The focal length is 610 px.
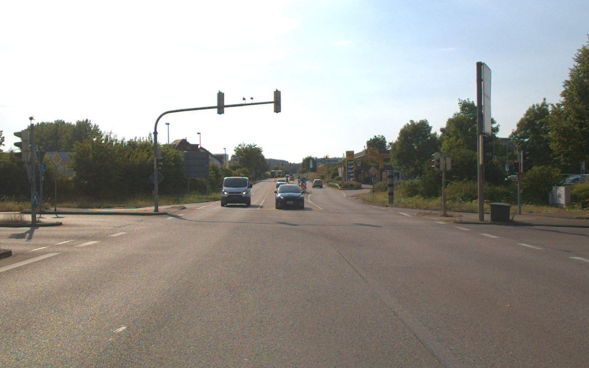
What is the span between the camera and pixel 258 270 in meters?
11.3

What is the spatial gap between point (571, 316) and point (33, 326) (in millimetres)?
6249

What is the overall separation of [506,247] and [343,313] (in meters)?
9.47

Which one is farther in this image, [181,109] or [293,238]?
[181,109]

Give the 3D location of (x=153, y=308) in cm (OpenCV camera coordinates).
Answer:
(-177, 149, 761)

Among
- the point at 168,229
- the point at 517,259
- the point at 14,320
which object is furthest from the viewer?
the point at 168,229

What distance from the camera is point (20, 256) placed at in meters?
13.3

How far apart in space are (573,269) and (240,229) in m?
12.3

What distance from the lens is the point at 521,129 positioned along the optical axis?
57.1m

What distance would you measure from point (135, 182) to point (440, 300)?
161ft

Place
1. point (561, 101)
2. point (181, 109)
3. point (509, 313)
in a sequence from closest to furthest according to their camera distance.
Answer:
point (509, 313) → point (561, 101) → point (181, 109)

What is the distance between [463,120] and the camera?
64115 mm

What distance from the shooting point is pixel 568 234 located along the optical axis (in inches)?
783

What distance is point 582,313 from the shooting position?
25.1 ft

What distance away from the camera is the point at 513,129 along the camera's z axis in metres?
56.5

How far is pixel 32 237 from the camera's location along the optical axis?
18026 millimetres

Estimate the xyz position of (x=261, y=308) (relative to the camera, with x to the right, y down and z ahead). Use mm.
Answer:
(-422, 1520, 7843)

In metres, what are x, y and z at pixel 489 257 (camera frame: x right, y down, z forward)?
(4.32, 1.56, 13.54)

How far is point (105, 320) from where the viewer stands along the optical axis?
7.04 metres

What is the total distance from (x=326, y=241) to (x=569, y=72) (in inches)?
894

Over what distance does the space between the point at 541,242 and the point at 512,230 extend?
14.5 ft

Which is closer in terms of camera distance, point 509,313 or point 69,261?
point 509,313

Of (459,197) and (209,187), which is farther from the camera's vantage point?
(209,187)
